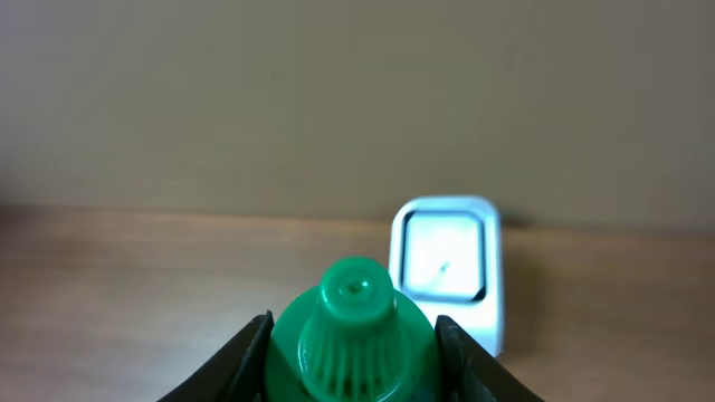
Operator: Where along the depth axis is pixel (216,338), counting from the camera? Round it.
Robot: 0.39 meters
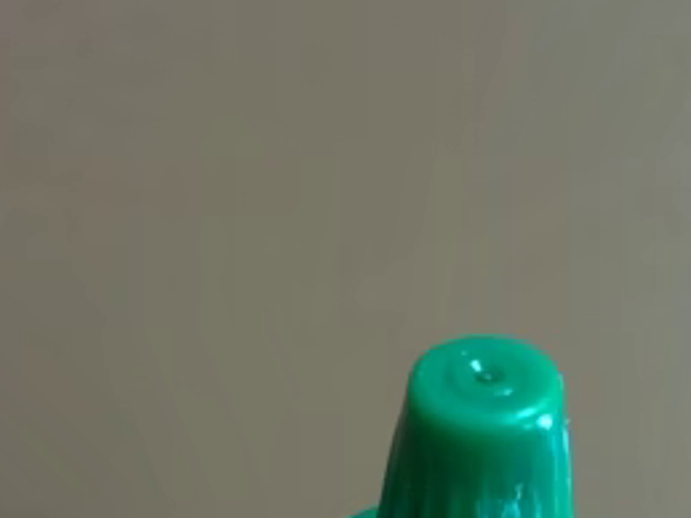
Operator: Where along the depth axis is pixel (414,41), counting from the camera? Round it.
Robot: 0.21 meters
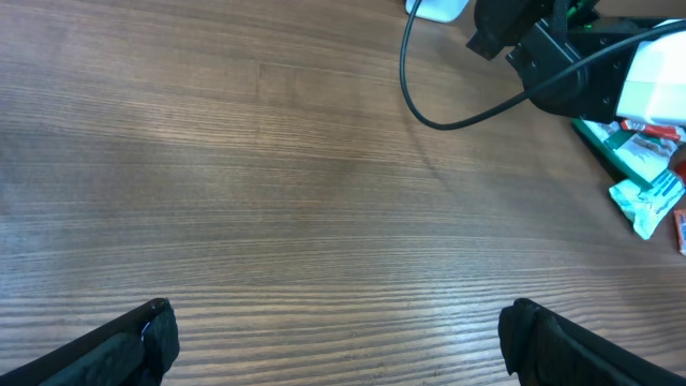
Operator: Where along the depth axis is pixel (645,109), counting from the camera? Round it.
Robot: 0.21 meters
